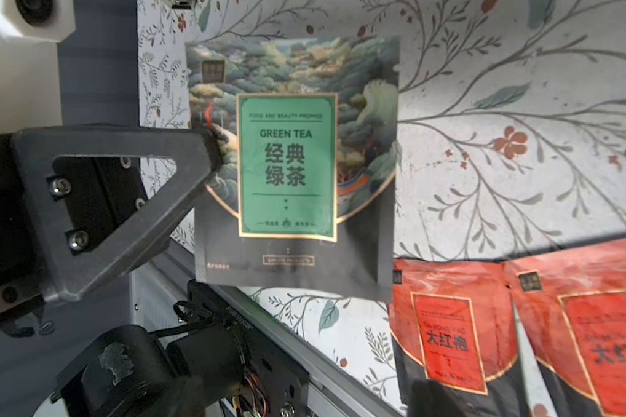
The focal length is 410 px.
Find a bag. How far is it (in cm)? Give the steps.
Location: (296, 102)
Edge pixels: (293, 40), (293, 286)
Span in pixels = 286 - 40 = 246 px
Physical span ~ 8.5 cm
Depth = focal length * physical span / span in pixels = 410 * 8.5 / 246 = 14.2 cm
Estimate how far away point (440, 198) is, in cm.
24.0
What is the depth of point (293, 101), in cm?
14.6
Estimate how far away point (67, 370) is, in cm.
34.0
